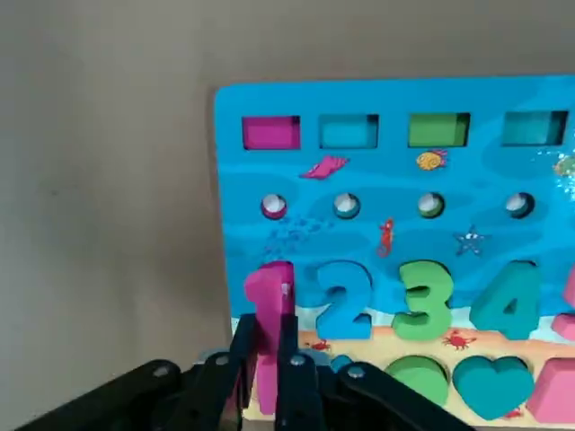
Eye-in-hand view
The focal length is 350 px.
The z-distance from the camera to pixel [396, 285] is 16.5cm.
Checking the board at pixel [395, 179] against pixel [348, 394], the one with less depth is pixel [348, 394].
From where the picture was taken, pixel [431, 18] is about 13.7cm away.
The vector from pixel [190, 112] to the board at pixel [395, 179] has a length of 9.5cm.
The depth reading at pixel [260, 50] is 14.4cm.
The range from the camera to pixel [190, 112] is 15.3cm.
